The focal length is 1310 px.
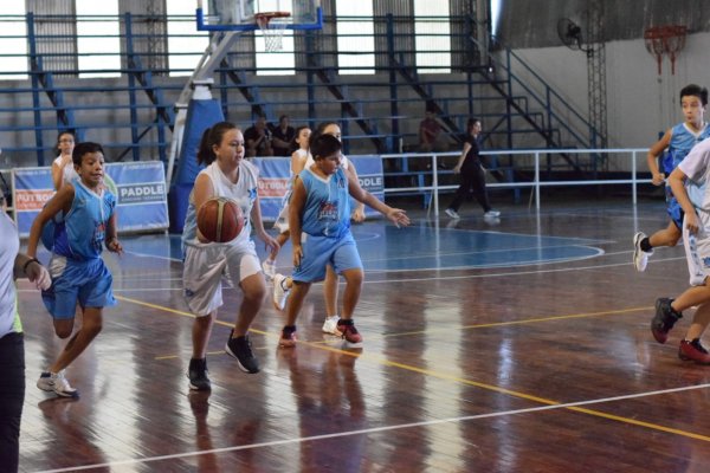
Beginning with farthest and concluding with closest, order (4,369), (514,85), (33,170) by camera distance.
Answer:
(514,85) → (33,170) → (4,369)

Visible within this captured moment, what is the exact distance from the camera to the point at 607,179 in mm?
28422

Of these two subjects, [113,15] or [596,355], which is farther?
[113,15]

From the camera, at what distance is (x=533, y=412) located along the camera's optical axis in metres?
7.03

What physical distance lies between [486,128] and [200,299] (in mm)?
23134

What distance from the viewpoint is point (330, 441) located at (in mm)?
6465

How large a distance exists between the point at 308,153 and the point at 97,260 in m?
5.10

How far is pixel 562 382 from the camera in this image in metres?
7.83

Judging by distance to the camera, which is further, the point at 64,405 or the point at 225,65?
the point at 225,65

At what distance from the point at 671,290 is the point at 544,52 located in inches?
743

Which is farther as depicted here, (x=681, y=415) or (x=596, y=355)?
(x=596, y=355)

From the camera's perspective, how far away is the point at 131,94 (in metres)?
26.1

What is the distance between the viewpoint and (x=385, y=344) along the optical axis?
9.46 metres

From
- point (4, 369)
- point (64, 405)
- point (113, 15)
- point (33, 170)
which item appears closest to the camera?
point (4, 369)

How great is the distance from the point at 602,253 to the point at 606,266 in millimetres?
1517

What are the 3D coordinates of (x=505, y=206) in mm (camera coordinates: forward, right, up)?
(26078, 3015, 603)

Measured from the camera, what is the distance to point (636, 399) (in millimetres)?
7305

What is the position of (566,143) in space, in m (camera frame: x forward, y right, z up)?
(30.05, 4.86, 2.14)

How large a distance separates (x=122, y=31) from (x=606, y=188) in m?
11.1

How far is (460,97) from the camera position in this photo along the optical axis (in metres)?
30.4

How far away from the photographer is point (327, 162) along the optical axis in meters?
9.27

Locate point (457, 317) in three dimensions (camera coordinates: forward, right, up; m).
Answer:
(10.70, 0.84, -0.66)

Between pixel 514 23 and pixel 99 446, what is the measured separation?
25.7m
